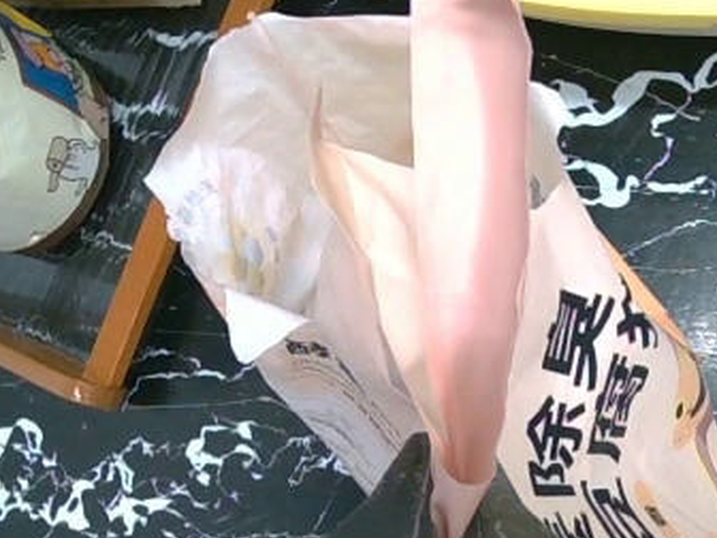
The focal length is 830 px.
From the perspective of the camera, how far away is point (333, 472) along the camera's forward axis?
1.344 feet

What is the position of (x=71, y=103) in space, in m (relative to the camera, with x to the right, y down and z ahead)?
(-0.139, -0.080, 0.436)

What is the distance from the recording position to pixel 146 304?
1.445 feet

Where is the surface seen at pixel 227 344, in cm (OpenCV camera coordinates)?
(-6.7, 4.0, 44.3)

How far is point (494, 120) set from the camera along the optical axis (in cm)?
10.7

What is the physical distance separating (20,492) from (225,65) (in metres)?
0.353

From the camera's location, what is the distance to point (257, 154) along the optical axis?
0.202 metres

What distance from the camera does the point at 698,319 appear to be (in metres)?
0.357

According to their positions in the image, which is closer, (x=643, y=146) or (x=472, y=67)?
(x=472, y=67)

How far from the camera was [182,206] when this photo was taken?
21.8cm

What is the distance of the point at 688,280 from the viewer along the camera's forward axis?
36.1 cm

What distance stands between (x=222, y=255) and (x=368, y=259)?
7.2 cm

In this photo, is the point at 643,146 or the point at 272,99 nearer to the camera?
the point at 272,99

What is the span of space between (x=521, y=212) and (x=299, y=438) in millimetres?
330

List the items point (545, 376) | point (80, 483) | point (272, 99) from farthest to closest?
point (80, 483) > point (272, 99) > point (545, 376)

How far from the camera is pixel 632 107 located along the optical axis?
38.5cm

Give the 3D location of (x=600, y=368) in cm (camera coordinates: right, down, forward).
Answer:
(5.4, 2.2, 17.8)

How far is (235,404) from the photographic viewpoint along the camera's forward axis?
0.437 metres

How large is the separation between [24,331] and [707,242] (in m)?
0.370

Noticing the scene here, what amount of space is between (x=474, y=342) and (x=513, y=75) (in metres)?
0.035

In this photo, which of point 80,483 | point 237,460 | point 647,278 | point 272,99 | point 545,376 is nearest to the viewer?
point 545,376

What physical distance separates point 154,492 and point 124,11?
0.268 metres

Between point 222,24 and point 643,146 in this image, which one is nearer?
point 643,146
